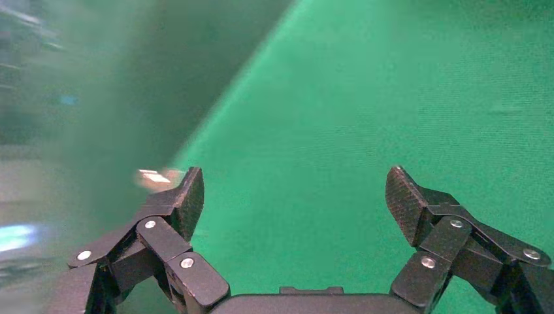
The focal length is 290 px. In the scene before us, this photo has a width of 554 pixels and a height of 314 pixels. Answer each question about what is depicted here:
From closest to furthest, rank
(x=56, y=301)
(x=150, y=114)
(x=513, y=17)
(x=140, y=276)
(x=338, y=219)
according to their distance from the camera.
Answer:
(x=56, y=301) → (x=140, y=276) → (x=513, y=17) → (x=338, y=219) → (x=150, y=114)

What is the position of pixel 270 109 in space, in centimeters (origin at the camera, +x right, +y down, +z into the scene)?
(-0.7, -5.0, 27.7)

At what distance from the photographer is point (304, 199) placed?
10.11 inches

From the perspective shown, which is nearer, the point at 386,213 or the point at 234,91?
the point at 386,213

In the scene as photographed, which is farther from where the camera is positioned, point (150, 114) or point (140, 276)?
point (150, 114)

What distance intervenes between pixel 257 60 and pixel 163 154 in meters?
0.19

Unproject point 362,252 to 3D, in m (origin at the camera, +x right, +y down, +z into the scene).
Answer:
(0.069, 0.074, 0.228)

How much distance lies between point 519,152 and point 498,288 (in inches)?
4.59

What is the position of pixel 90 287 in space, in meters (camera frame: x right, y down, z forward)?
(-0.051, 0.035, 0.077)

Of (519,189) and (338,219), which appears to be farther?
(338,219)

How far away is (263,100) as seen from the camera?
0.28 meters

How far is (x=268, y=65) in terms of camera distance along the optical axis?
278mm

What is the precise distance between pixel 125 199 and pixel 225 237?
228 mm

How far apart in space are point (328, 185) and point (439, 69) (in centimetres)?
11.9

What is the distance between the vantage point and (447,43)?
0.19 meters

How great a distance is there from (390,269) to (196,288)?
0.18 m

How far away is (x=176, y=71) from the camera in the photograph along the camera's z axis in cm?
36.6

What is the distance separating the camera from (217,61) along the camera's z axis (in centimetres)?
32.2

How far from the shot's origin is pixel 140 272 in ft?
0.33

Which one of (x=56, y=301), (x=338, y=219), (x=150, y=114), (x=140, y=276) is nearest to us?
(x=56, y=301)

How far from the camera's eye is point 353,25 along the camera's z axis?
0.23 m

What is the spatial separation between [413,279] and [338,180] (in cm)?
16.3

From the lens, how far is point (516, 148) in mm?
173
